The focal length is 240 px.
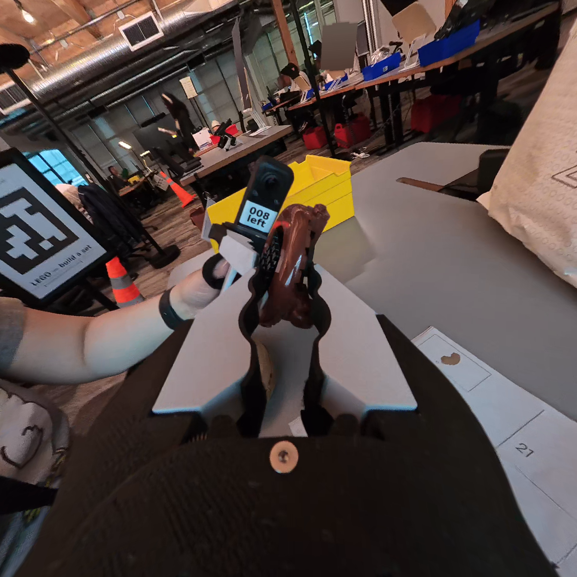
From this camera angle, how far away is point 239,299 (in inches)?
4.11

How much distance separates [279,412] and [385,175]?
0.571 meters

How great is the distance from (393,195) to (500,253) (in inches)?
10.18

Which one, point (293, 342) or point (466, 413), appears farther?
point (293, 342)

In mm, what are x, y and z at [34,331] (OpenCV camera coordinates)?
(-348, 59, 332)

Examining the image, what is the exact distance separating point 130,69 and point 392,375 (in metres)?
7.376

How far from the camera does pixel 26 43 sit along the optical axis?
169.84 inches

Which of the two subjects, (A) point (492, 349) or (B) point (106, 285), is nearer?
(A) point (492, 349)

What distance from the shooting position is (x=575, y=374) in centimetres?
18.1

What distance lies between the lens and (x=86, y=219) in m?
0.675

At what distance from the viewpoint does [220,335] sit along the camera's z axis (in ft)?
0.281

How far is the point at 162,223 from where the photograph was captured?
4.621m

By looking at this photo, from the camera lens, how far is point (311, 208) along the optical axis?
132 mm

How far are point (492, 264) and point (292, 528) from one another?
0.343 metres

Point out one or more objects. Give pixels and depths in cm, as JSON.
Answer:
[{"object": "pale paper bag", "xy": [537, 187], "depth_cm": 24.4}]

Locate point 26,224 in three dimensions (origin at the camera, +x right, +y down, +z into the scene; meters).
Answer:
(-0.635, -0.154, 0.587)

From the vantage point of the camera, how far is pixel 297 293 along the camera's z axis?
0.131 metres

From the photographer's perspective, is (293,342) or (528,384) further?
(293,342)
